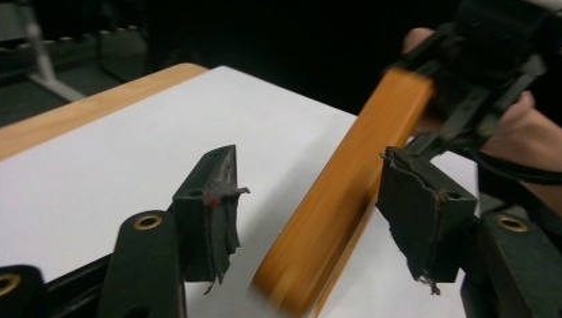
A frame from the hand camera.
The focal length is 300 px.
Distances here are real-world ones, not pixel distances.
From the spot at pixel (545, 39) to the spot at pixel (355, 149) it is 144 millimeters.
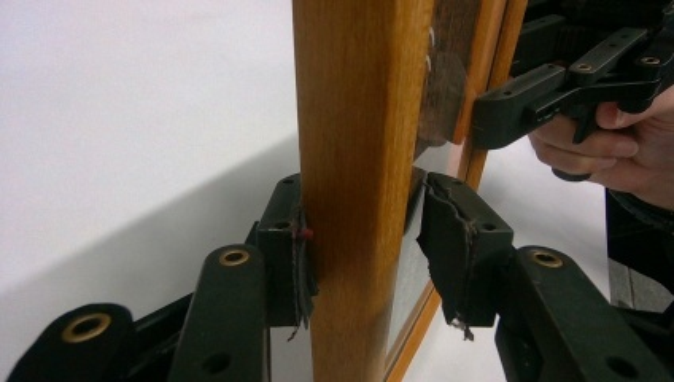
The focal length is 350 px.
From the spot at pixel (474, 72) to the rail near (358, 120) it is 71 millimeters.
